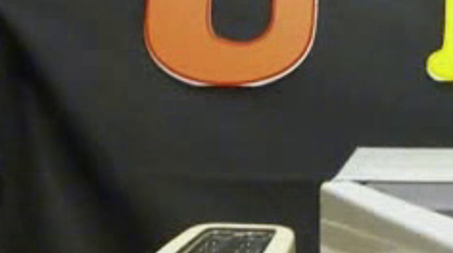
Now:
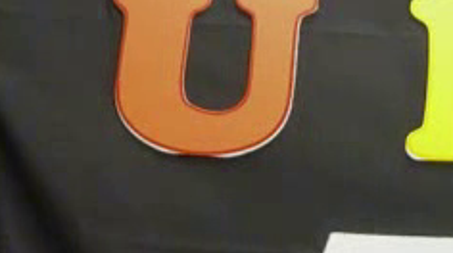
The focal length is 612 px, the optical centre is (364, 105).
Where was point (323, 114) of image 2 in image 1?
[346, 39]
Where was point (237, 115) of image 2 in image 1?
[262, 45]
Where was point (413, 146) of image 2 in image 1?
[435, 67]
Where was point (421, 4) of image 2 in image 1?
out of view
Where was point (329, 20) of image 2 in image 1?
out of view
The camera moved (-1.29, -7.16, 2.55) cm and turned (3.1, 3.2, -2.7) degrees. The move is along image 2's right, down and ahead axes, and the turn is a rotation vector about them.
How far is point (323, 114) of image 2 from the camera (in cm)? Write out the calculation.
In image 1: (346, 39)
Lens distortion: too large to triangulate
Estimated depth ≈ 83.0 cm
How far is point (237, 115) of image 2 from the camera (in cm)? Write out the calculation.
In image 1: (262, 45)
Lens distortion: too large to triangulate
Estimated depth ≈ 82.1 cm
